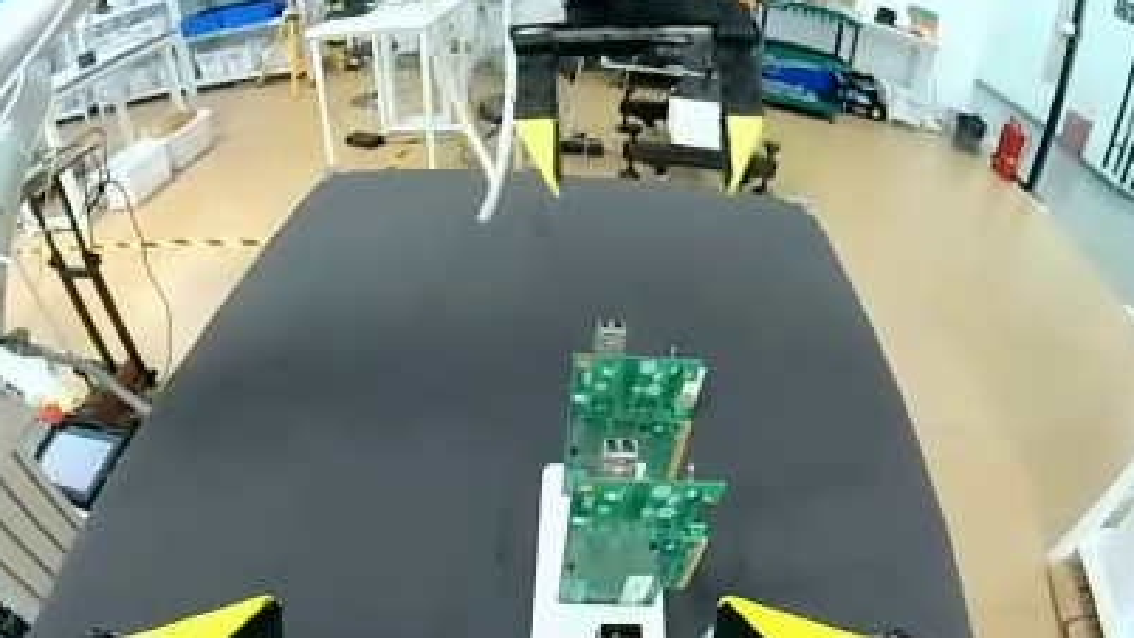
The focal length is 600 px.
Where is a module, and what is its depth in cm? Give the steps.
Position in the image: (636, 532)
Edge pixels: (569, 540), (707, 543)
Size in pixels = sqrt((707 - 569)^2 + (543 - 540)^2) = 138 px
Physical size ≈ 6.7 cm
Depth = focal length * physical size / size in pixels = 600 * 6.7 / 138 = 29.1 cm
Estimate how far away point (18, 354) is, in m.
0.489
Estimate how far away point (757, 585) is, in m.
0.353
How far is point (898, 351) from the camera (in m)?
1.613
